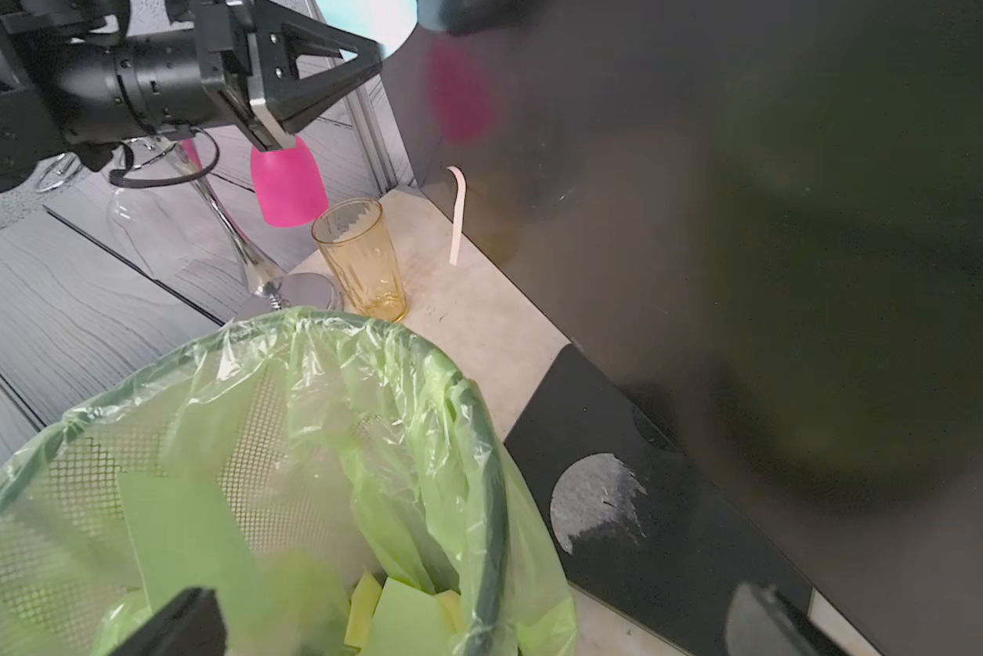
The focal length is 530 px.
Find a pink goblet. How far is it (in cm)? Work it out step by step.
Position in the image: (288, 191)
Edges: (256, 194), (320, 174)
Size in the image = sqrt((320 - 256)^2 + (194 - 174)^2) = 67 px
Physical size: about 7.5 cm
Distance from the camera = focal length * physical size / size in the image = 530 * 7.5 / 67 = 59.3 cm
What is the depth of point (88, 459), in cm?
25.5
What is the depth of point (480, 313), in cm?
61.1
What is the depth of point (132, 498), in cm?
24.3
